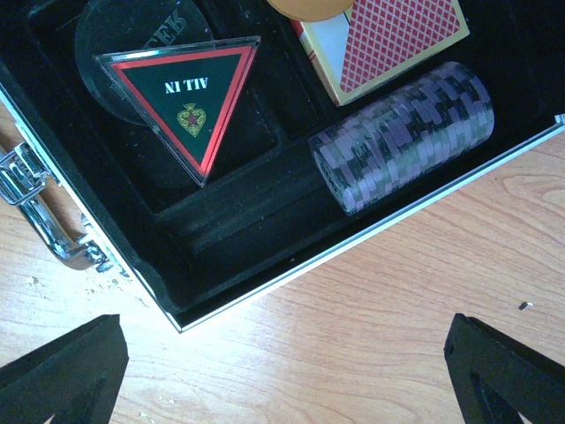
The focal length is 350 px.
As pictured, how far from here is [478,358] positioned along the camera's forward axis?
0.079m

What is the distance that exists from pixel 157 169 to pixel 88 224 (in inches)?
1.65

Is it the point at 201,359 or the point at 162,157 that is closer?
the point at 162,157

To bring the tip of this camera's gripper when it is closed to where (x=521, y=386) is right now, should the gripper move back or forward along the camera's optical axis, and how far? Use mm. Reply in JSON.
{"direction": "back", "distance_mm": 30}

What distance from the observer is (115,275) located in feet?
0.621

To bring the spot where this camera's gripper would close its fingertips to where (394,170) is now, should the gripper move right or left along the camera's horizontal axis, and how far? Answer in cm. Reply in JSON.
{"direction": "right", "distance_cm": 4.5}

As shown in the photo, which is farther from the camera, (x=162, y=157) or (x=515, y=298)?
(x=515, y=298)

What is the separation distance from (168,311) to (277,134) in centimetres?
9.5

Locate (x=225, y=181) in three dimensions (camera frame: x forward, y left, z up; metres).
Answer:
(0.163, 0.027, 0.014)

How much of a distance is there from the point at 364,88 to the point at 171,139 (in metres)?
0.089

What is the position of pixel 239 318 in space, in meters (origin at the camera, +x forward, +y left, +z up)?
(0.202, 0.025, -0.062)

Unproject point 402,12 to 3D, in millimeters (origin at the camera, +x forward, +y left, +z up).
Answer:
(144, -50, 84)

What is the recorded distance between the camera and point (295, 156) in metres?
0.170

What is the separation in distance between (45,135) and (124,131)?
0.037 metres

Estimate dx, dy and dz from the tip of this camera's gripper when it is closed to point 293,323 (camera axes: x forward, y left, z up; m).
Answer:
(0.110, -0.005, -0.033)

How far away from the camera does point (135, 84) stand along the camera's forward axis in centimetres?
15.0

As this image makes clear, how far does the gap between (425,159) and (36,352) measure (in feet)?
0.463

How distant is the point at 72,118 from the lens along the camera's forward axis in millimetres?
147

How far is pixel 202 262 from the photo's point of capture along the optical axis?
0.181 metres

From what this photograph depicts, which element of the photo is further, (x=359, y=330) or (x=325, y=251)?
(x=359, y=330)

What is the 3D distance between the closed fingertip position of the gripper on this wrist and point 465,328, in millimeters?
46

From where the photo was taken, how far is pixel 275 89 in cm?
16.5

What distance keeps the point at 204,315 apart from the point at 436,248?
0.443ft

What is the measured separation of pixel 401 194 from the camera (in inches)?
6.38

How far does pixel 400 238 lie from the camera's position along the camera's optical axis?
198 mm
